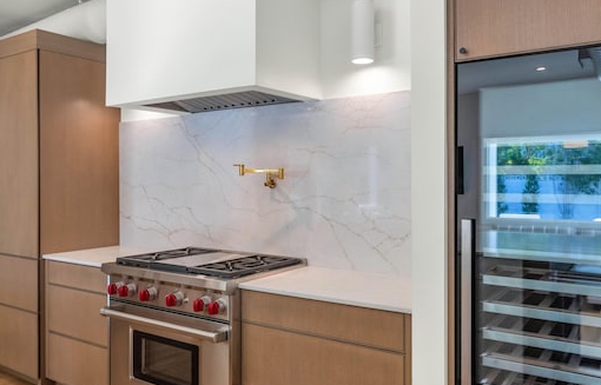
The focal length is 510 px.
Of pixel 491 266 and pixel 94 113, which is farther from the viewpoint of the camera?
pixel 94 113

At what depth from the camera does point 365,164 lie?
8.61 feet

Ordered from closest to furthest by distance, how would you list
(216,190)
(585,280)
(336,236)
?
(585,280), (336,236), (216,190)

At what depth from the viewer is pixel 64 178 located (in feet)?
11.0

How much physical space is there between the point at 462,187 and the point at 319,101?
4.05 ft

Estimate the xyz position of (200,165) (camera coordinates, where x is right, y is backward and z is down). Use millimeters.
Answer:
(-638, -3288, -173)

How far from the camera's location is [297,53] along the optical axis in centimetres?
263

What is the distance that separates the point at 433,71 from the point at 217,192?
1.79 metres

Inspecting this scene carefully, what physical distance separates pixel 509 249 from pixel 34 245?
9.30 feet

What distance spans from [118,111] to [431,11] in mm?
2644

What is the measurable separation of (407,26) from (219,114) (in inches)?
49.5

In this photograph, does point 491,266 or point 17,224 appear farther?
point 17,224

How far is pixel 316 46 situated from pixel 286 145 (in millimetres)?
552

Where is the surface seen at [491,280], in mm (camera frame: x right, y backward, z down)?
(634, -1710, 293)

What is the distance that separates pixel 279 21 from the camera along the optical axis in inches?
99.1

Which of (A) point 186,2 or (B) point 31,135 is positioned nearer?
(A) point 186,2

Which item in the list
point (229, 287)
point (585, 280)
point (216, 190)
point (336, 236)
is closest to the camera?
point (585, 280)

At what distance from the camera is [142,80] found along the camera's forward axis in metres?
2.83

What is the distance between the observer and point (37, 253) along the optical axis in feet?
10.6

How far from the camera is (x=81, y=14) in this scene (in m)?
3.36

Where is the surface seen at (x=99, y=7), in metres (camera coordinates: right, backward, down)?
(-1.27, -3.25, -1.16)

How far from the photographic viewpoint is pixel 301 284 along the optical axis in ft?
7.60

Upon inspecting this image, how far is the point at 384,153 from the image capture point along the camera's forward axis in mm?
2566
